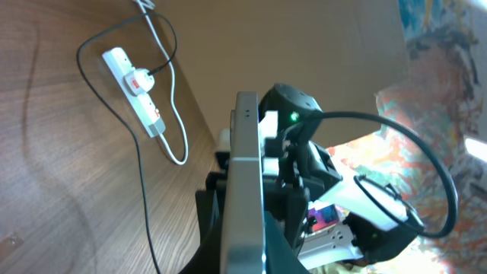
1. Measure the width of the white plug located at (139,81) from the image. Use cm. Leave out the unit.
4.6
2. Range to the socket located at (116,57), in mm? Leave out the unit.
494
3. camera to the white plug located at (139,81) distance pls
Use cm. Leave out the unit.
50.0
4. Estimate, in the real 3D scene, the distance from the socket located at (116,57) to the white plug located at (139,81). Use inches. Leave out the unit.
2.6
